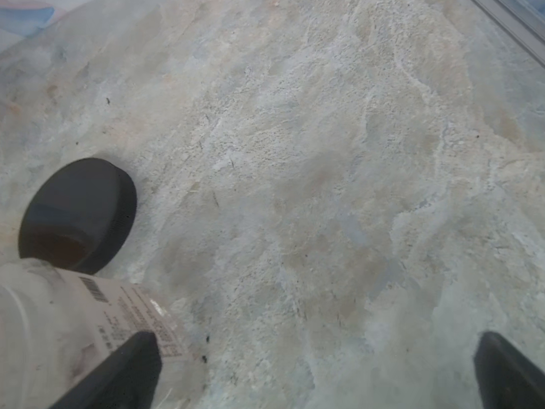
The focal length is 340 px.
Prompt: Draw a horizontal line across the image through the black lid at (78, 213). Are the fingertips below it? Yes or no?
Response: yes

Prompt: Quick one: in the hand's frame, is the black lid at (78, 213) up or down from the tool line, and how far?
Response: 6.9 cm down

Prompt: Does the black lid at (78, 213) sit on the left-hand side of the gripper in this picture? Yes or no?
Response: yes

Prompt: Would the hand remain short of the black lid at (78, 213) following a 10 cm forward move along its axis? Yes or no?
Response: yes

